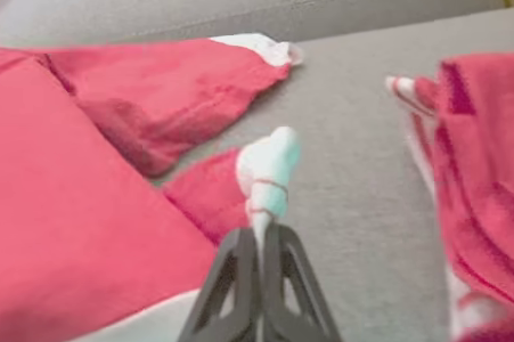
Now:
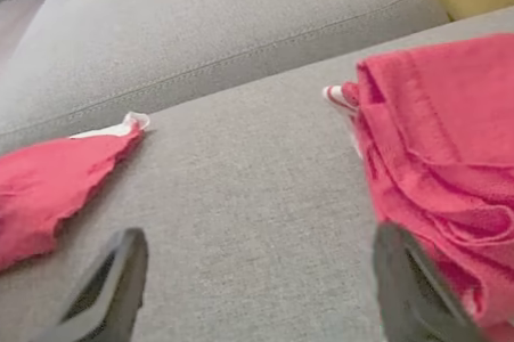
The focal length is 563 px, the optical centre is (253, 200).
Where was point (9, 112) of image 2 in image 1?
[20, 38]
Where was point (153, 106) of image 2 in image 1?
hidden
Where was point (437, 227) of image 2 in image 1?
out of view
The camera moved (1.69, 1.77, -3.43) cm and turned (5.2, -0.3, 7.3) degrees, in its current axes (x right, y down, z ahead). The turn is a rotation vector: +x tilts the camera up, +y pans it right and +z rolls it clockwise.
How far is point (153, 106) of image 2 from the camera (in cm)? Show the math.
Match in image 1: hidden, so can't triangulate
Estimated depth ≈ 59.6 cm
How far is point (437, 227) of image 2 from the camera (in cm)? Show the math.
Match in image 1: out of view, so can't triangulate
Estimated depth ≈ 16.7 cm
